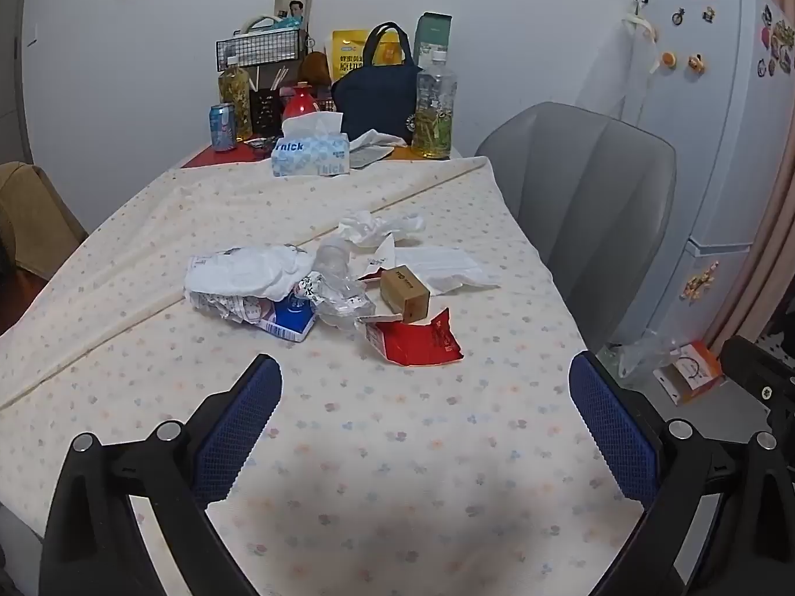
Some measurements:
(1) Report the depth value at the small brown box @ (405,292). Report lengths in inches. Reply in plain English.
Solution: Seen from the camera, the small brown box @ (405,292) lies at a depth of 12 inches.
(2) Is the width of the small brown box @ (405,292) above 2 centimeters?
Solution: Yes.
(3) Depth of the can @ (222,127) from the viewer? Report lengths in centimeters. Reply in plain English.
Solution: Measured from the camera, the can @ (222,127) is 70 centimeters away.
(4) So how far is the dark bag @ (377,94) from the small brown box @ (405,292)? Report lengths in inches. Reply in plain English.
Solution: The vector from the dark bag @ (377,94) to the small brown box @ (405,292) has a length of 23 inches.
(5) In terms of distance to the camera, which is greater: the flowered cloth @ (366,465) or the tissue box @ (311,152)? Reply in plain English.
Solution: Seen from the camera, of the flowered cloth @ (366,465) and the tissue box @ (311,152) the further one is the tissue box.
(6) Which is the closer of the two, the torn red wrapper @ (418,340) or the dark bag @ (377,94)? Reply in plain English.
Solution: Between the torn red wrapper @ (418,340) and the dark bag @ (377,94), the one closer to the camera is the torn red wrapper.
